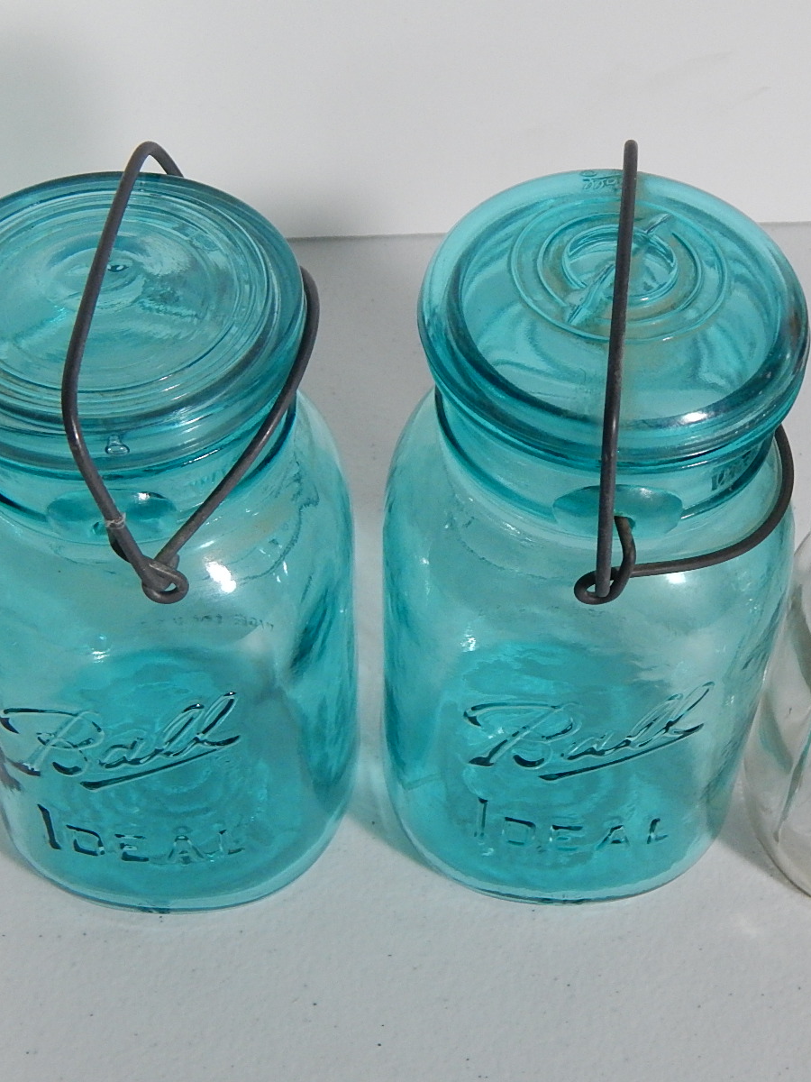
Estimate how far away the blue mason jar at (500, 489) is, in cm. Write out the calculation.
Opposite edges: (619, 170), (555, 900)
Physical size ~ 18.0 cm
Apparent size = sqrt((619 - 555)**2 + (900 - 170)**2) = 733 px
Focal length ~ 1790 px
Distance from the camera = focal length * physical size / apparent size = 1790 * 18.0 / 733 = 44.0 cm
